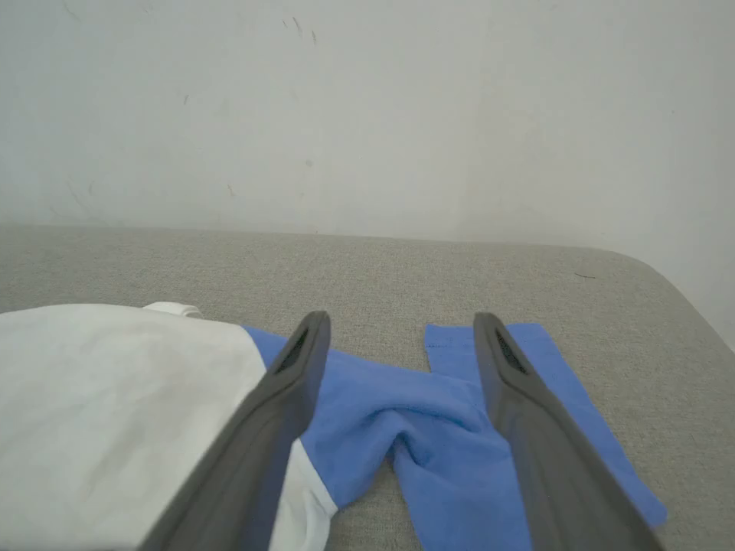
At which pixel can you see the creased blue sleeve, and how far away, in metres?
(443, 428), 0.203 metres

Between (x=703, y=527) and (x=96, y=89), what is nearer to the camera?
(x=703, y=527)

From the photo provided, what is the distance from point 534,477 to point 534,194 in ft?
1.709

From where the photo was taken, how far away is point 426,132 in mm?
488

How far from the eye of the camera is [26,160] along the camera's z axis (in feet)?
1.978

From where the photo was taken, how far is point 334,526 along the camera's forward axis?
0.192 metres

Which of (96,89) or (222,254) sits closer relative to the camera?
(222,254)

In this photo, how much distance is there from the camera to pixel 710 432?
9.00 inches

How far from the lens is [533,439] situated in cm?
6.7

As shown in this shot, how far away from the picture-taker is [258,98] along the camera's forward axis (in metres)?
0.494

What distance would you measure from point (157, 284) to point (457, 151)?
15.05 inches

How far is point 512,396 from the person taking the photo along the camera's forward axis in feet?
0.252

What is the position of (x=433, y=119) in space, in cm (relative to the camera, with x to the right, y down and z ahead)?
(8.5, -20.0, 47.6)

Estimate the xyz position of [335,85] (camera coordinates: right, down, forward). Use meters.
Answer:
(-0.039, -0.236, 0.470)

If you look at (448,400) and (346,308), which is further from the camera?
(346,308)

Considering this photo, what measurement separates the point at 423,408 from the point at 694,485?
6.75 inches

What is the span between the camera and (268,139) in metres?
0.526

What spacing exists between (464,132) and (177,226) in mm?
473
